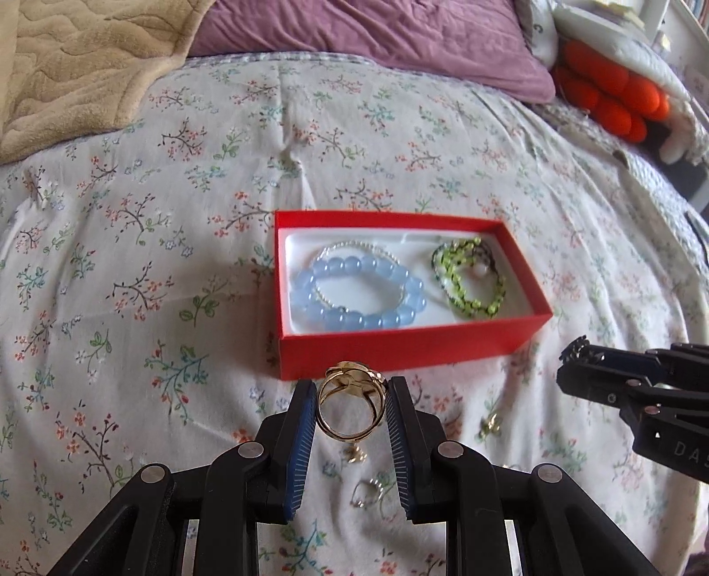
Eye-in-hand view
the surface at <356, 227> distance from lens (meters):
0.222
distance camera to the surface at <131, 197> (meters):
0.247
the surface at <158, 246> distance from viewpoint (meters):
0.226
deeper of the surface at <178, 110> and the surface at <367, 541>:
surface at <178, 110>
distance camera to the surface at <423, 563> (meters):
0.141
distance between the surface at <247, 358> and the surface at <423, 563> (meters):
0.170
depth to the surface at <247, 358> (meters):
0.194
